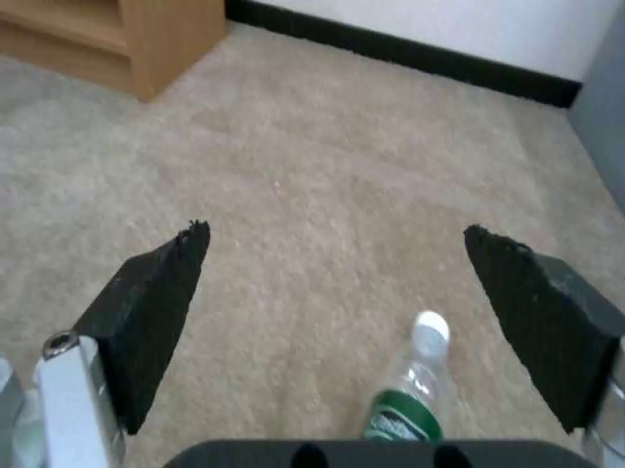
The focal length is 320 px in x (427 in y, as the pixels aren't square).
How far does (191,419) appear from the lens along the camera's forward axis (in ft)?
0.87

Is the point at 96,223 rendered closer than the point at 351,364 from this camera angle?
No

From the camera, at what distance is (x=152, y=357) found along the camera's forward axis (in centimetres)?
8.3

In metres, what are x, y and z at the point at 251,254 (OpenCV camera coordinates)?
(-0.073, 0.016, 0.379)

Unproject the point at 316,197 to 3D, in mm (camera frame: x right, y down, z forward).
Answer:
(5, -41, 454)

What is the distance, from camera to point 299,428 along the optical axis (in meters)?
0.27

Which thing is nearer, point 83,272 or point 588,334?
point 588,334

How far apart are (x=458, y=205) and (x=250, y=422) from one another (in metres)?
0.38

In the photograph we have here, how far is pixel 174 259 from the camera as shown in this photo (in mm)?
96

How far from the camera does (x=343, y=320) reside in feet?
1.11

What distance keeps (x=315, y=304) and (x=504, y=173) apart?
41.2 centimetres

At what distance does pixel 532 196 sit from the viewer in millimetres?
516

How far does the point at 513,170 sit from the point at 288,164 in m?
0.40

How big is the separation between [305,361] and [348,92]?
0.49m

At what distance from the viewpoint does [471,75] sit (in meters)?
0.76

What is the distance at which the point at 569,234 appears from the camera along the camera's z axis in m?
0.47

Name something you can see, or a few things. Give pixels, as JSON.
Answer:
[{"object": "small clear bottle", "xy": [417, 383]}]
